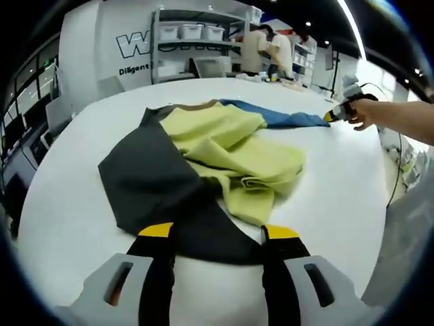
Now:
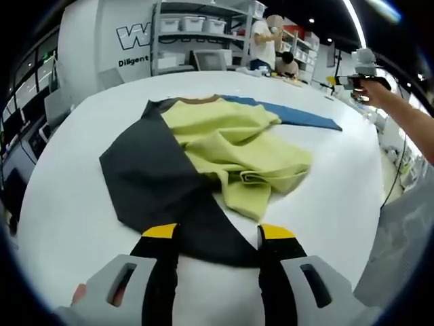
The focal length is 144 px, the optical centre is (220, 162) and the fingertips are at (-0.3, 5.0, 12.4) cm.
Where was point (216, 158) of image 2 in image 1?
[215, 164]
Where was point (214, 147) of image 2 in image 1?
[213, 152]
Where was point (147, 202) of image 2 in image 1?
[147, 208]
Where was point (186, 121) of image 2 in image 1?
[184, 127]
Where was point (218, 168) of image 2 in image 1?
[219, 174]
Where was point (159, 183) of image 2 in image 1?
[158, 190]
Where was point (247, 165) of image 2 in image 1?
[245, 170]
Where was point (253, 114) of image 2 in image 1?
[250, 119]
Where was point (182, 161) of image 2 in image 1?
[181, 167]
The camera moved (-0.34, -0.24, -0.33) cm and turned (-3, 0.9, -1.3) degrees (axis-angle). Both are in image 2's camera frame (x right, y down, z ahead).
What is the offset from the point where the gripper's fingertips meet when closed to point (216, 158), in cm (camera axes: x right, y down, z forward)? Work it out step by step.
Same point in image 1: (215, 164)
Lens distortion: small
With the camera's turn undone = (215, 164) rotated by (3, -0.9, 1.3) degrees = (213, 156)
Parallax in x = 213 − 216 = -3 px, too small to triangulate
Depth ≈ 17.0 cm
Right of the camera = (x − centre x) × depth / focal length = (216 − 220) × 17.0 / 144 = -0.5 cm
Down from the camera = (y − centre y) × depth / focal length = (158 − 162) × 17.0 / 144 = -0.5 cm
Offset = (right, down, depth) − fingertips = (-0.5, -0.5, 17.0) − (-0.3, 5.0, 12.4) = (-0.2, -5.5, 4.6) cm
Between the fingers? no
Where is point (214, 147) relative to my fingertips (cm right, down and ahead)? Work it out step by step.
Same point in image 1: (213, 152)
Lens distortion: small
With the camera's turn undone = (213, 152) rotated by (3, -0.9, 1.3) degrees = (211, 144)
Parallax in x = 211 − 214 = -3 px, too small to triangulate
Depth ≈ 17.0 cm
Right of the camera = (x − centre x) × depth / focal length = (214 − 220) × 17.0 / 144 = -0.7 cm
Down from the camera = (y − centre y) × depth / focal length = (147 − 162) × 17.0 / 144 = -1.8 cm
Offset = (right, down, depth) − fingertips = (-0.7, -1.8, 17.0) − (-0.3, 5.0, 12.4) = (-0.4, -6.8, 4.6) cm
Between the fingers? no
